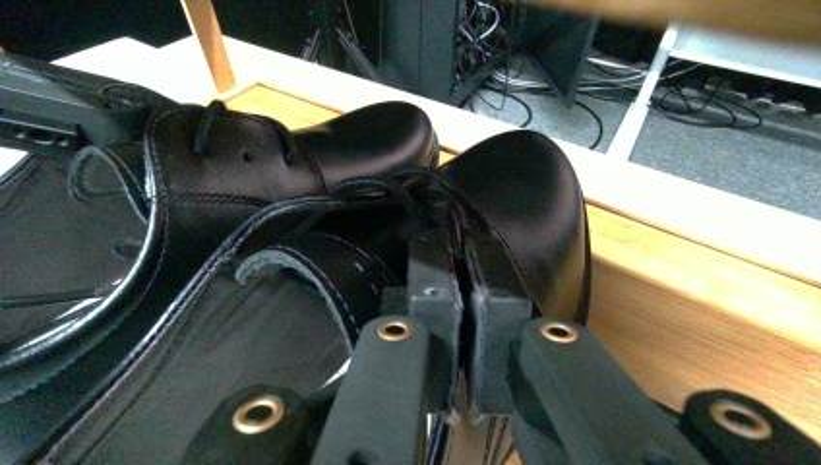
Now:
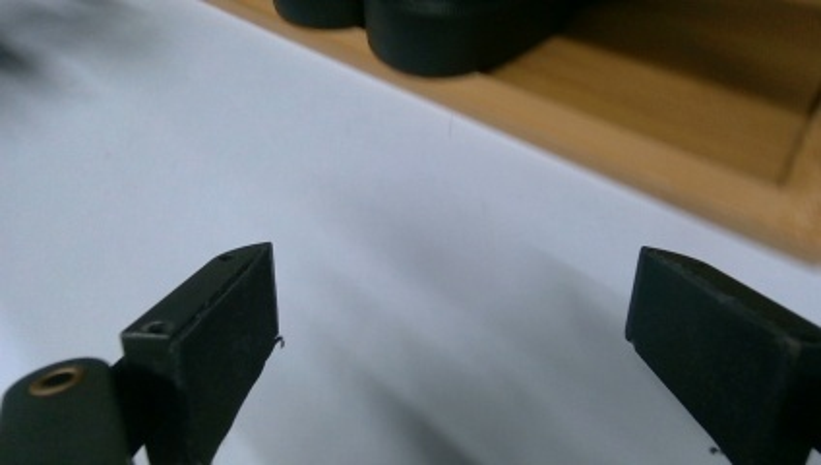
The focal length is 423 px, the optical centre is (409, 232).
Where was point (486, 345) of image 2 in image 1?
out of view
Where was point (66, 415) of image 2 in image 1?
on the gripper
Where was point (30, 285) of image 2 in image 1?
out of view
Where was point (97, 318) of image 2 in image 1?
out of view
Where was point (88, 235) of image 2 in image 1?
out of view
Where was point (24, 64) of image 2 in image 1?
out of view
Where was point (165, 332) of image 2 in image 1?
on the gripper
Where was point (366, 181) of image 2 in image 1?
out of view
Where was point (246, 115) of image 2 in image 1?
out of view
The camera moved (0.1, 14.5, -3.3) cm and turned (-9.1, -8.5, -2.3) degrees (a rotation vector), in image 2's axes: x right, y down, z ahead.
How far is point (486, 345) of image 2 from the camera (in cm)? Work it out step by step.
Same point in image 1: out of view, so can't triangulate
Estimated depth ≈ 13.7 cm
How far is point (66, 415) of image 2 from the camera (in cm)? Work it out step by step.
Same point in image 1: it moves with the camera, so can't triangulate
Estimated depth ≈ 5.0 cm
